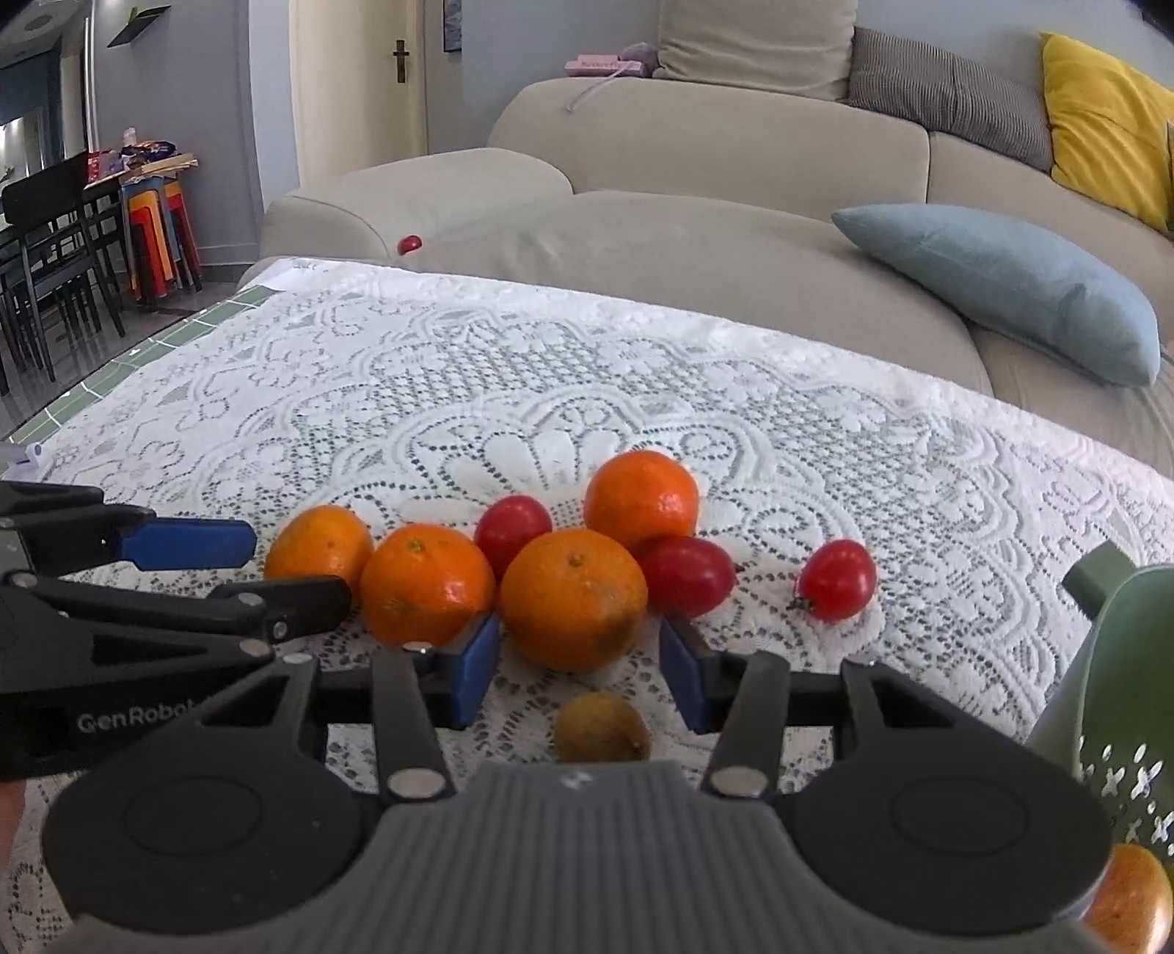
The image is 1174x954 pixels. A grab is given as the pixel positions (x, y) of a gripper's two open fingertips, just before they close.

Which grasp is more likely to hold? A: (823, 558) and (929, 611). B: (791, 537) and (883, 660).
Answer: B

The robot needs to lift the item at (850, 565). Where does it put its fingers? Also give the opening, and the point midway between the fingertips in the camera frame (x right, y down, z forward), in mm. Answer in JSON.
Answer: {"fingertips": [[773, 567], [886, 625]], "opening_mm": 51, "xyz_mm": [96, 39, 195]}

